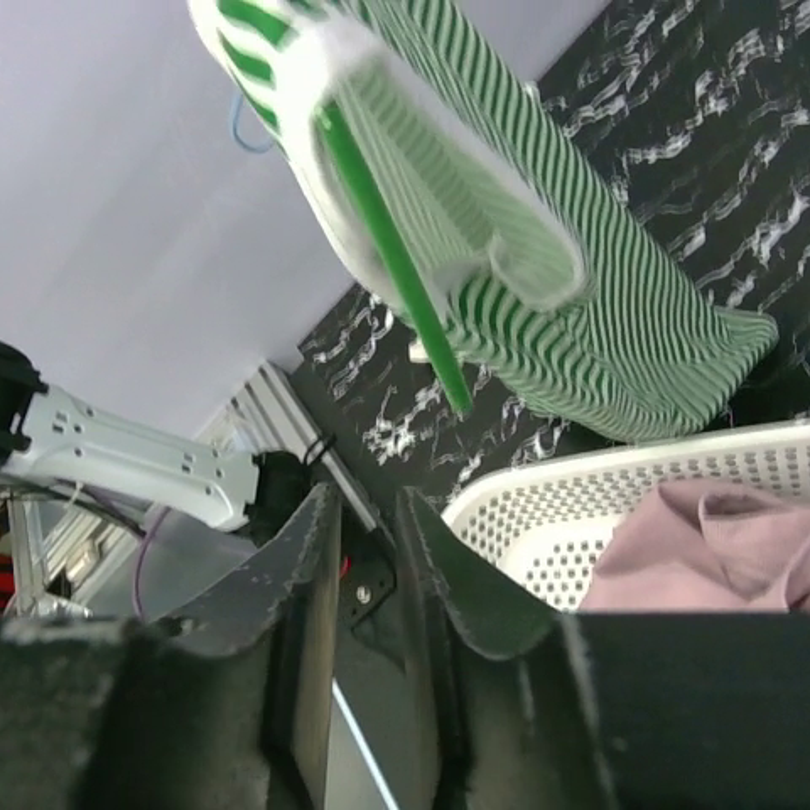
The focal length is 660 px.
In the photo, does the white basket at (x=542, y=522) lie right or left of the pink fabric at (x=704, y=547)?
left

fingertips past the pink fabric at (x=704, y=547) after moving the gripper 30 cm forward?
yep

